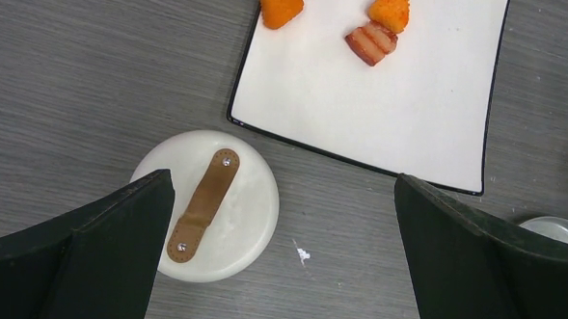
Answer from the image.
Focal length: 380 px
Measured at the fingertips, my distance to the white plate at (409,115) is 196 millimetres.
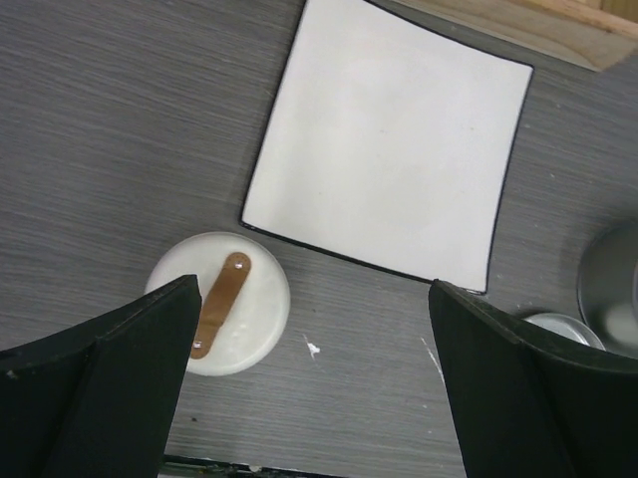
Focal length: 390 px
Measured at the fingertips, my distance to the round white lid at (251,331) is 155 millimetres.
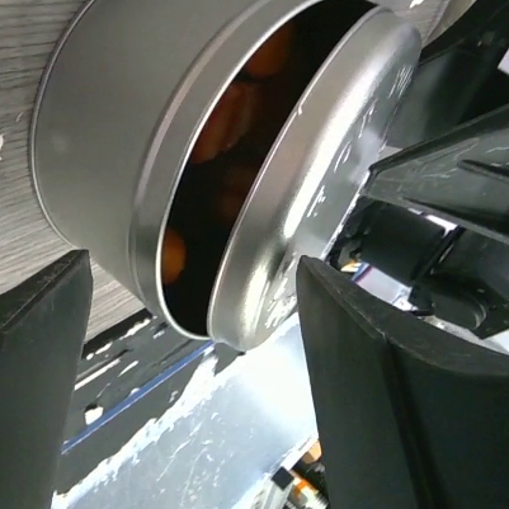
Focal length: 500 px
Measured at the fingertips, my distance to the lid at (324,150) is 50 millimetres.
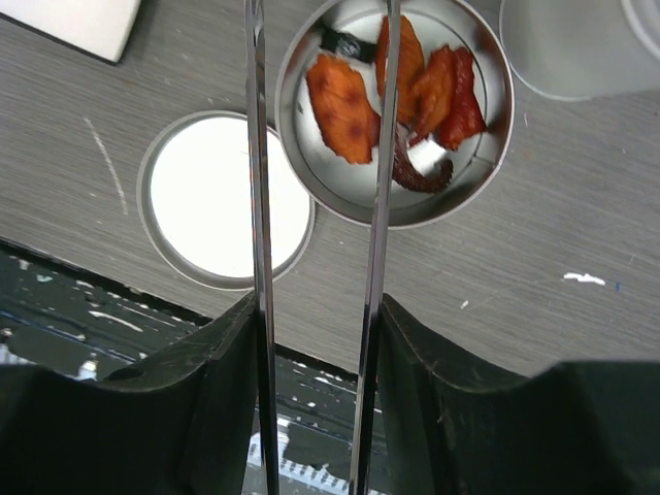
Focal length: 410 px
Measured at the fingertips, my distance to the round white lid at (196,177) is 206 millimetres.
